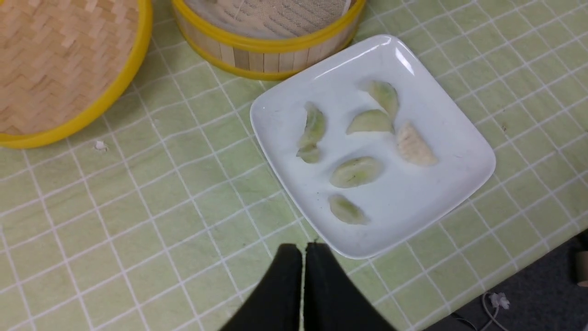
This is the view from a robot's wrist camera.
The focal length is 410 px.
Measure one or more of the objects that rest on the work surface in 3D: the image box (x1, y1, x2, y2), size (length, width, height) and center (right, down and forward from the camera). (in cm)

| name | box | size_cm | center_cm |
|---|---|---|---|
| white square plate | [250, 35, 496, 259] | [23.5, 23.4, 2.1] | [9.1, -2.9, 50.0] |

